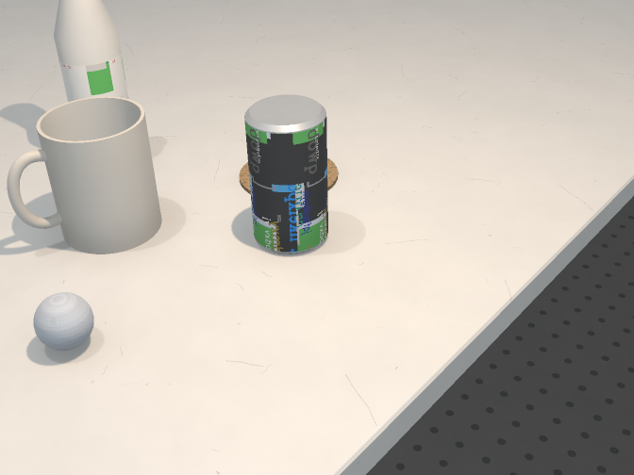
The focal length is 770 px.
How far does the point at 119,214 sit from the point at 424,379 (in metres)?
0.292

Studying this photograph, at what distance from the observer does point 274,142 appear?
1.965 ft

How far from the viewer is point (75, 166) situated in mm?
619

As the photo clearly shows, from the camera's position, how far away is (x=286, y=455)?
0.483m

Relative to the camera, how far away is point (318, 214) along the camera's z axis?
0.648 metres

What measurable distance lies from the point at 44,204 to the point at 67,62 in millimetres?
138

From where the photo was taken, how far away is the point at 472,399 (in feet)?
4.486

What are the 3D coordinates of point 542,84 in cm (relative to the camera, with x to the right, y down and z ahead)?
(27.4, -18.6, 94.5)

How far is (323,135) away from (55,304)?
242 millimetres

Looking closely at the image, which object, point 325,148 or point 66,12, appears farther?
point 66,12

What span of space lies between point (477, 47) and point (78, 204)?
2.063ft

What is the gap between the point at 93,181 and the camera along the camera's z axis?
0.627 metres

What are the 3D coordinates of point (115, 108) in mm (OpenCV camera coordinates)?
(-180, -115, 683)

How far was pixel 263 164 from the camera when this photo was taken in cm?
61.4

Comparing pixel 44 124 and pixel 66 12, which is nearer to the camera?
pixel 44 124

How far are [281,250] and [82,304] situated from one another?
0.177m

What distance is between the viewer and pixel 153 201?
0.679 m

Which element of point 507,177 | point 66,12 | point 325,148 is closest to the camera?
point 325,148

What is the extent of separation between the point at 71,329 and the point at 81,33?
12.17 inches

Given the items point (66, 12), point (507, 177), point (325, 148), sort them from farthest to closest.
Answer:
point (507, 177)
point (66, 12)
point (325, 148)

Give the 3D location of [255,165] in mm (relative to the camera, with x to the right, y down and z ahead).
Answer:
(-50, -58, 622)

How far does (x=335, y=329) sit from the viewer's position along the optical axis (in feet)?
1.906
